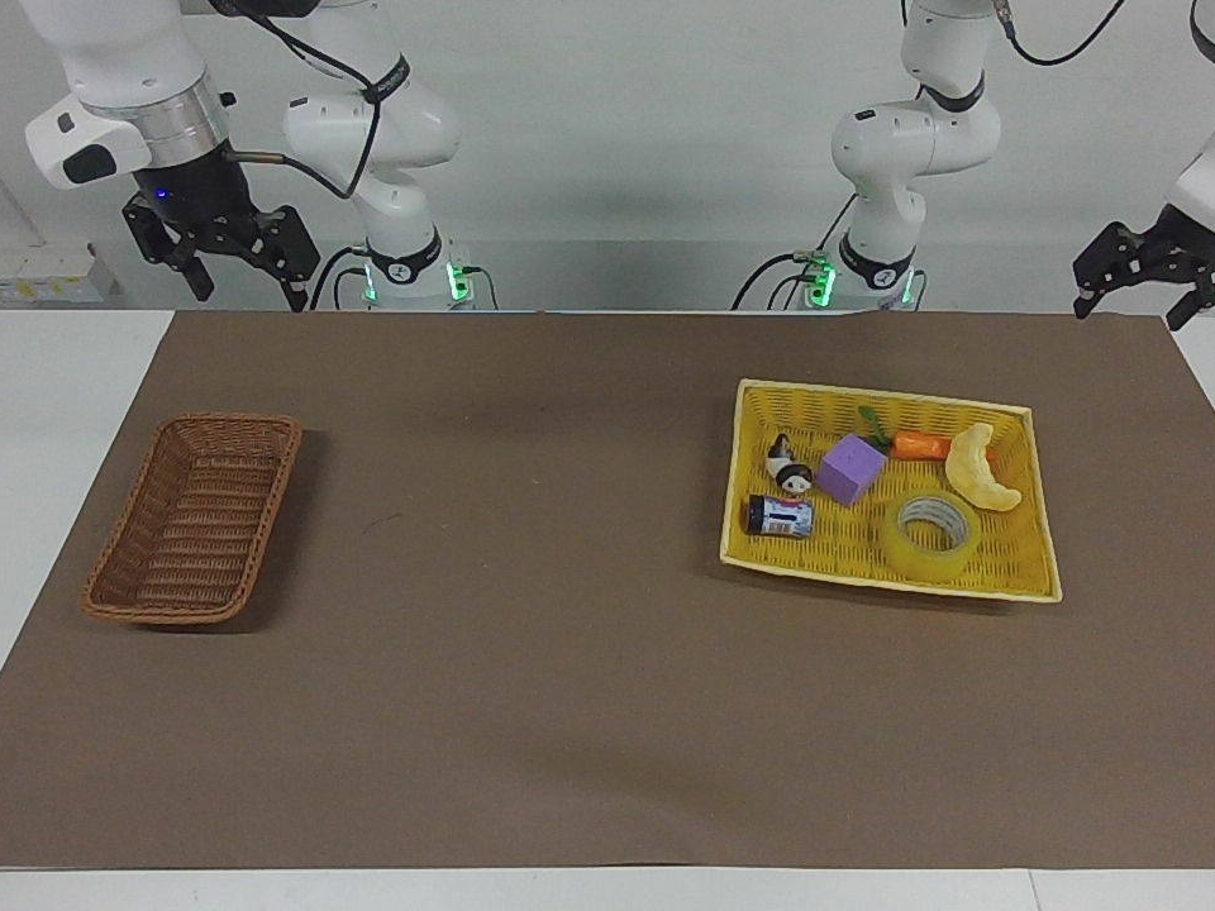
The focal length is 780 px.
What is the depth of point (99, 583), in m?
0.895
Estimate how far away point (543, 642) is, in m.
0.919
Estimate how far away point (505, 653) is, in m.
0.909
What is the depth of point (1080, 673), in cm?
90.3
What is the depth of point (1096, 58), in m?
1.560
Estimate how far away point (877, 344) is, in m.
1.204
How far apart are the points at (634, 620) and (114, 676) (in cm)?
59.8
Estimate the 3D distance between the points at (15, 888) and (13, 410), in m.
0.662
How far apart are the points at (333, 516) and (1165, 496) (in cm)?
111.3
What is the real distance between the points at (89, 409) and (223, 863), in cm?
69.0
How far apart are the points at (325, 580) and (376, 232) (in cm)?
58.3
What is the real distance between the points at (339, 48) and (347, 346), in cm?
41.2
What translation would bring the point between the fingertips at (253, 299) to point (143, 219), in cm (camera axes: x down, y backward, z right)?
-5.1, 7.2, -5.7
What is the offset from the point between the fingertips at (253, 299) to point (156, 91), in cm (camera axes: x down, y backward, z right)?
-9.8, 19.7, 2.9
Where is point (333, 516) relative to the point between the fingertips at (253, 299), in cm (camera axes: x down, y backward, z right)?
22.4, -30.2, -4.0
